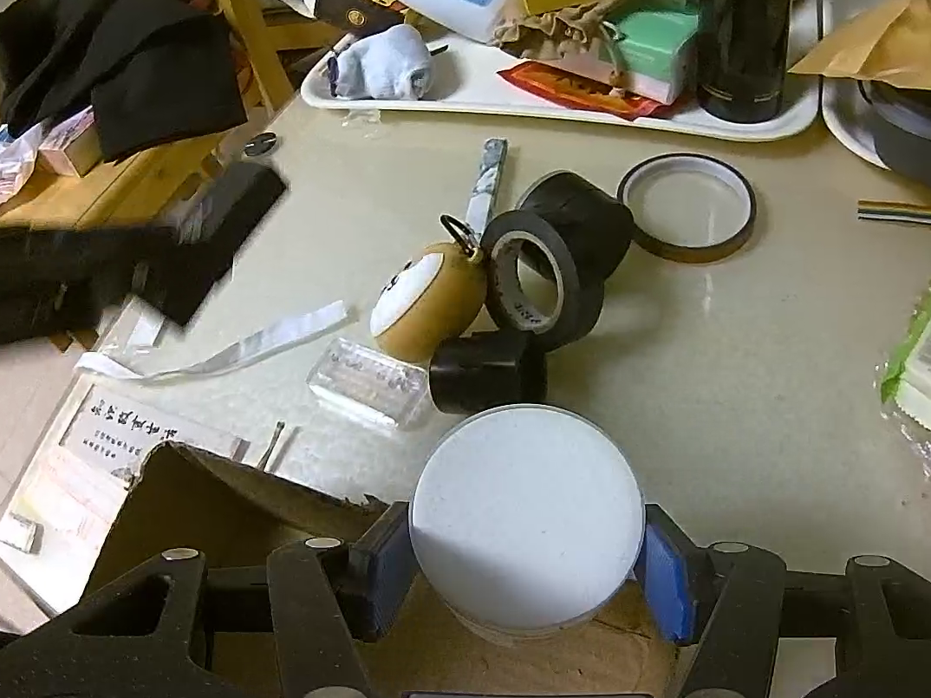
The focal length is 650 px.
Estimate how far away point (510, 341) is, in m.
0.299
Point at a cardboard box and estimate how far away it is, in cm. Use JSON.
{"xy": [205, 499], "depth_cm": 28.1}
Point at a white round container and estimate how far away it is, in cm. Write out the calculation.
Location: (526, 525)
Edges: (419, 479), (635, 559)
Size in pixels = sqrt((635 - 419)^2 + (559 - 479)^2) = 230 px
Physical size ≈ 4.7 cm
Depth = focal length * physical size / size in pixels = 650 * 4.7 / 230 = 13.3 cm
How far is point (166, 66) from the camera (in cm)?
61.0
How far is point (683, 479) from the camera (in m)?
0.294
